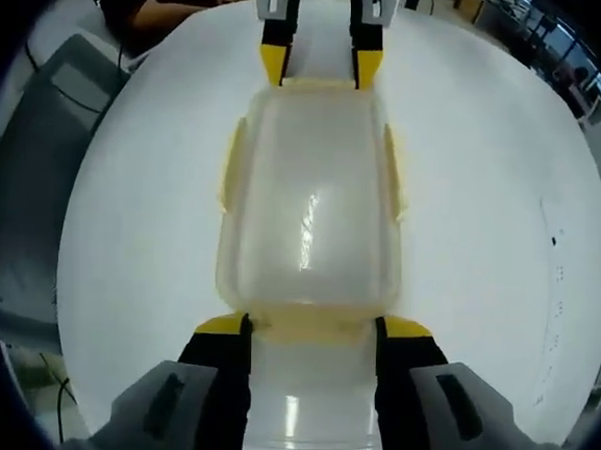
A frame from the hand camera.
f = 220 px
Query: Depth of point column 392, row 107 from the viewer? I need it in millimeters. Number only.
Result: 162
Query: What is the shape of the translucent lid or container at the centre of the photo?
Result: Rectangular with rounded corners
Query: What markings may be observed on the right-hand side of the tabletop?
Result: There are small, dark, handwritten-looking marks on the right-hand side of the tabletop.
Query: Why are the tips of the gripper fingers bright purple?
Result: The tips of the gripper fingers are yellow, not purple.
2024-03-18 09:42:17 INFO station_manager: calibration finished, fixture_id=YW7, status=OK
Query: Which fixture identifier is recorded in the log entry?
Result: The recorded fixture identifier is YW7.
